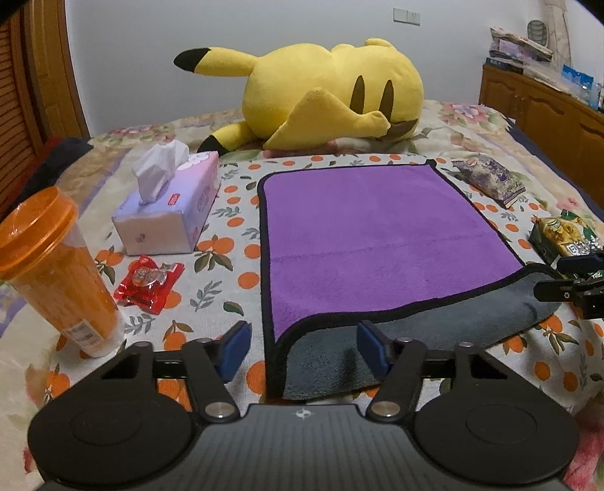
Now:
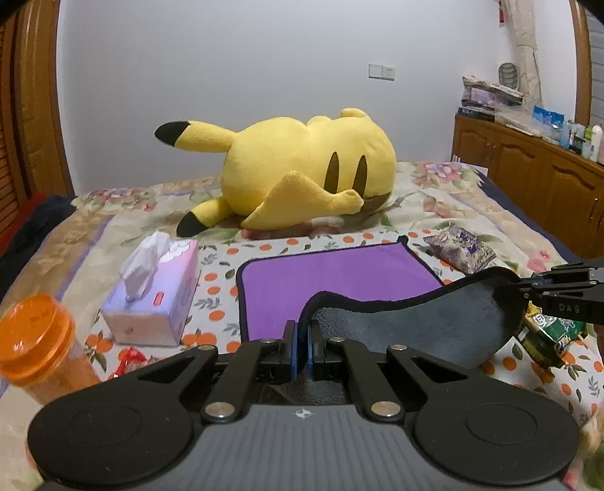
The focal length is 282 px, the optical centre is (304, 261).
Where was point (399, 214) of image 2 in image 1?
[427, 144]
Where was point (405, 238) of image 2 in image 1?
[433, 162]
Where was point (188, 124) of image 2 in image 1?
[208, 49]
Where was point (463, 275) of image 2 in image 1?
[494, 202]
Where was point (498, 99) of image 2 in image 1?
[526, 53]
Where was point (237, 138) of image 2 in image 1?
[259, 61]
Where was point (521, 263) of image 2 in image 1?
[550, 203]
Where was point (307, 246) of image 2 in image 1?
[332, 162]
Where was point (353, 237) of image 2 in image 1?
[380, 157]
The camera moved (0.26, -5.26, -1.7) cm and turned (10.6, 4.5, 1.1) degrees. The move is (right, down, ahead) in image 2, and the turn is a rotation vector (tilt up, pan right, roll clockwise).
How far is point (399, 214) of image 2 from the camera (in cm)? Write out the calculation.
Same point in image 1: (427, 144)
Lens distortion: too large to triangulate
Depth ~ 64.7 cm
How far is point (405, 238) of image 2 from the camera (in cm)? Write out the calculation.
Same point in image 1: (433, 162)
Lens distortion: too large to triangulate
Depth ~ 50.7 cm
